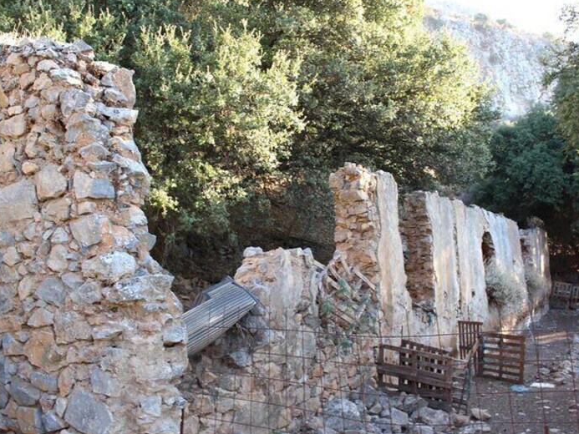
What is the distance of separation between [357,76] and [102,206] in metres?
9.60

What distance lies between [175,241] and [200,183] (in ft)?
7.31

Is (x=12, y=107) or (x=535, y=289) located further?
(x=535, y=289)

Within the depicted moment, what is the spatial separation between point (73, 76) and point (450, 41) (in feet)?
39.3

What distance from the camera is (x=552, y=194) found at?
73.8ft

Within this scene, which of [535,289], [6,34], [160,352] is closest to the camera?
[160,352]

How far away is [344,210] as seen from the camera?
940 cm

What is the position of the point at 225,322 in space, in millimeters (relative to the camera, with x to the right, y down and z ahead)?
(-589, 969, 5912)

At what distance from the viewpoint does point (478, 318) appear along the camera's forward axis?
1381 cm

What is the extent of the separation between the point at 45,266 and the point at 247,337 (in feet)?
8.74

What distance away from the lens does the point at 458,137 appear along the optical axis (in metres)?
14.8

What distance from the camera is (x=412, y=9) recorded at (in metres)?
15.5

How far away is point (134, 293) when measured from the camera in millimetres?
4085

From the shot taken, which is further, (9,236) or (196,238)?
(196,238)

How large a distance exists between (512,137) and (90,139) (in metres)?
22.2

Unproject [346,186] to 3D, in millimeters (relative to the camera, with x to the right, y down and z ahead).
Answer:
(815, -437, 9194)

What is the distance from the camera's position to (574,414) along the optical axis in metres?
8.05

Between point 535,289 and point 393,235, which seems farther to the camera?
point 535,289

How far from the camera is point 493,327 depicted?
48.8ft

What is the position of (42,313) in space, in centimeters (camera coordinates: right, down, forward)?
(-162, 63, 425)

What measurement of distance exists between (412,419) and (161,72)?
665 centimetres

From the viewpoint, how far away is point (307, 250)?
8.09m

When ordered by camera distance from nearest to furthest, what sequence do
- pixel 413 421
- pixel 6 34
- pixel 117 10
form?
pixel 6 34
pixel 413 421
pixel 117 10
